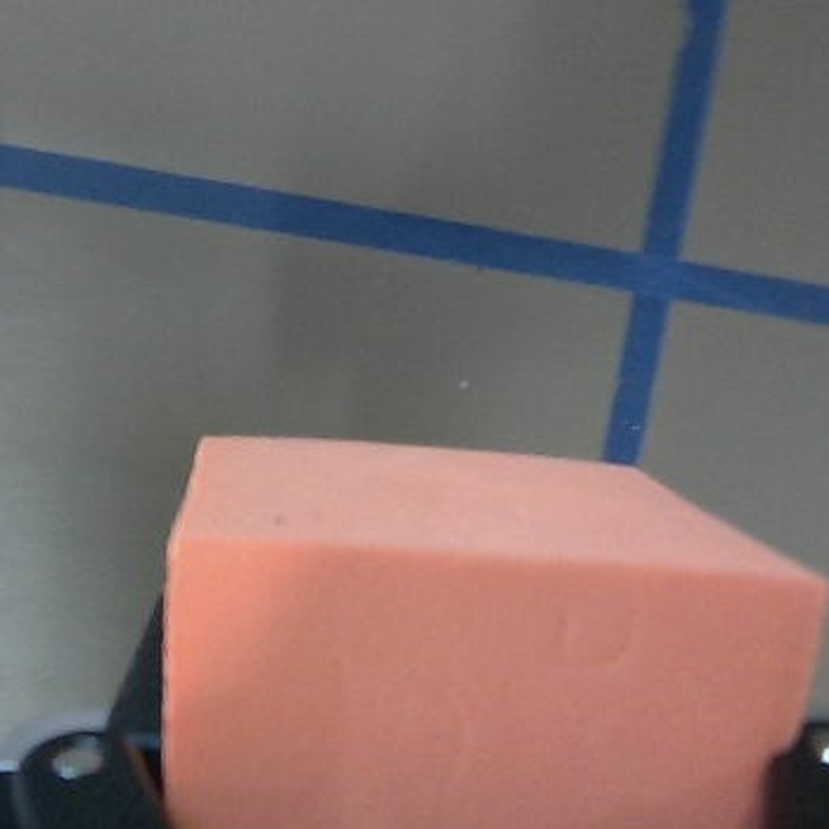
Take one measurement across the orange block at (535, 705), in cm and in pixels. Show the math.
Physical size ≈ 6.3 cm
Edges: (167, 688), (801, 718)
Apparent size = √((801 - 167)² + (718 - 688)²) = 635 px
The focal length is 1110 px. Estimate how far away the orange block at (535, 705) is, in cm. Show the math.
Distance = focal length · physical size / apparent size = 1110 · 6.3 / 635 = 11.0 cm
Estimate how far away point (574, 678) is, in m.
0.109
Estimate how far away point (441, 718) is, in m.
0.109
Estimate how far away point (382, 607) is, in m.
0.108
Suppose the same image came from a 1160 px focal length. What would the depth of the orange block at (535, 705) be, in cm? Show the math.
Distance = focal length · physical size / apparent size = 1160 · 6.3 / 635 = 11.5 cm
